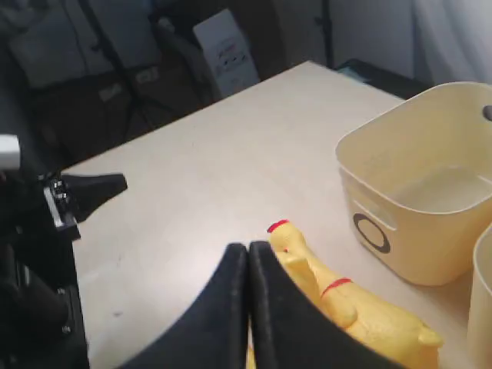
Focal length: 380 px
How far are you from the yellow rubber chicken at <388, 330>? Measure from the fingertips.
285 millimeters
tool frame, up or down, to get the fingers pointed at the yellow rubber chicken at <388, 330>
down
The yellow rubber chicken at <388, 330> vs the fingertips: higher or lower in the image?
lower
